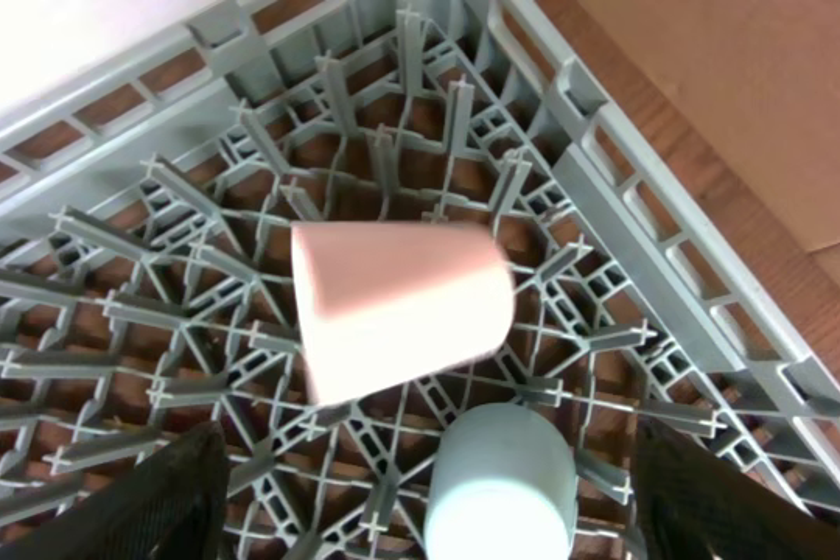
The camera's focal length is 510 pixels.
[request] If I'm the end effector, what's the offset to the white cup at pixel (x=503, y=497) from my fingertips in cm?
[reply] right: 3, then down: 9, then forward: 7
